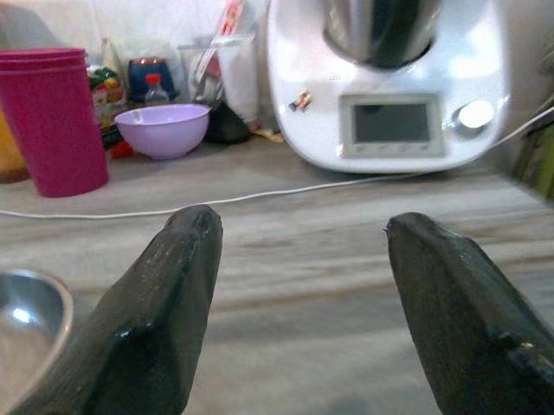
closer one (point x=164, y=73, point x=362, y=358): point x=362, y=358
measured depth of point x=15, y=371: 0.177 metres
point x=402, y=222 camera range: 0.095 metres
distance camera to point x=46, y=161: 0.404 metres
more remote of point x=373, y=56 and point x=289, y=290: point x=373, y=56
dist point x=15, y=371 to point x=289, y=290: 0.159 metres
